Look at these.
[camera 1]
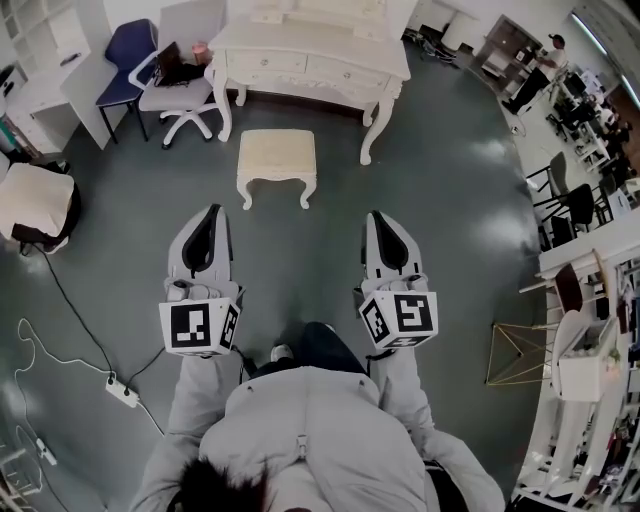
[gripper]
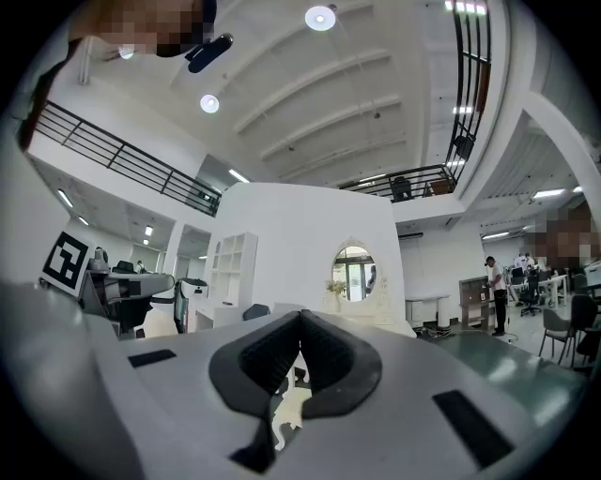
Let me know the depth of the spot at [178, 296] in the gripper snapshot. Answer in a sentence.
The camera is separated from the spot at [178, 296] in the gripper snapshot by 2.12 m.

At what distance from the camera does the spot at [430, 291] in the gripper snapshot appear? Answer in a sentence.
The depth of the spot at [430, 291] in the gripper snapshot is 2.71 m.

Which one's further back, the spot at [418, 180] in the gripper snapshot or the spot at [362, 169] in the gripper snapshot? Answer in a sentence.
For the spot at [418, 180] in the gripper snapshot versus the spot at [362, 169] in the gripper snapshot, the deeper object is the spot at [362, 169] in the gripper snapshot.

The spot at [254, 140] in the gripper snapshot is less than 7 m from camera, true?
Yes

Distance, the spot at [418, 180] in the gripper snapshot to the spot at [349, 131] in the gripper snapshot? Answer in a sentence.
The real-world distance between the spot at [418, 180] in the gripper snapshot and the spot at [349, 131] in the gripper snapshot is approximately 2.86 m.

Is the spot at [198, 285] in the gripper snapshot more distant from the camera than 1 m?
Yes

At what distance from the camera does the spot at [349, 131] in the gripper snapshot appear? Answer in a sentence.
The spot at [349, 131] in the gripper snapshot sits 4.02 m from the camera.

